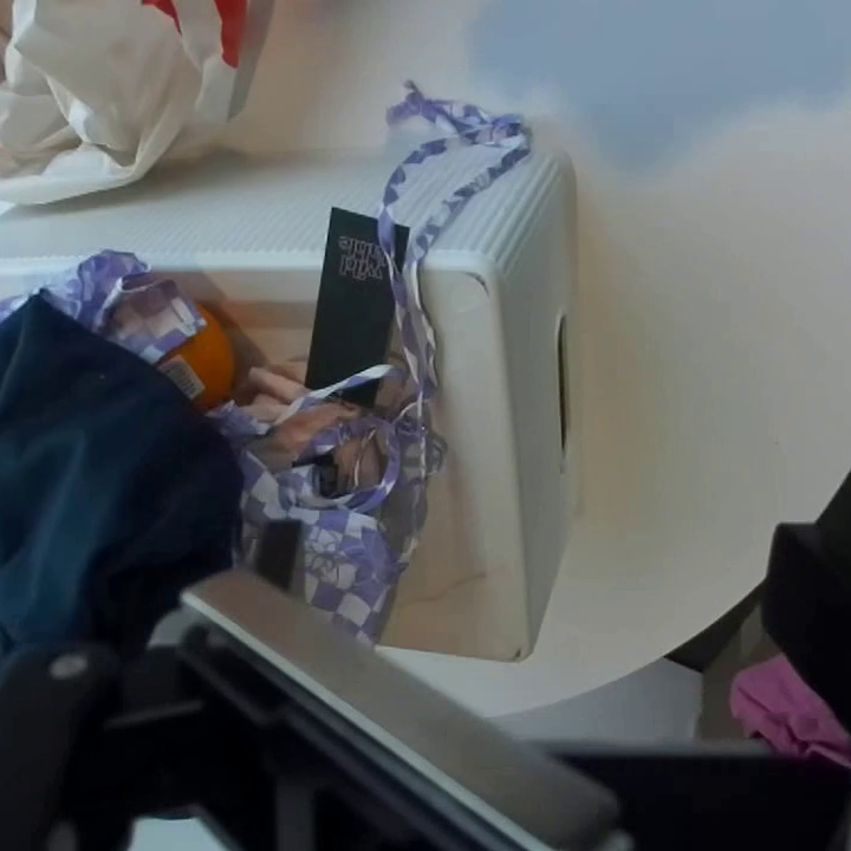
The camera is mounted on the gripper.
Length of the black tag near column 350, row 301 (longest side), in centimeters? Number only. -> 8.0
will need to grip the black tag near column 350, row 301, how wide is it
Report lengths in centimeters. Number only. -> 3.8
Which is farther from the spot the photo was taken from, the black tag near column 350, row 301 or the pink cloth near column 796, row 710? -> pink cloth
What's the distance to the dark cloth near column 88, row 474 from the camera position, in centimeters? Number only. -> 35.3
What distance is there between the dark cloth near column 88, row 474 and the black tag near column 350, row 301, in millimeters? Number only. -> 148
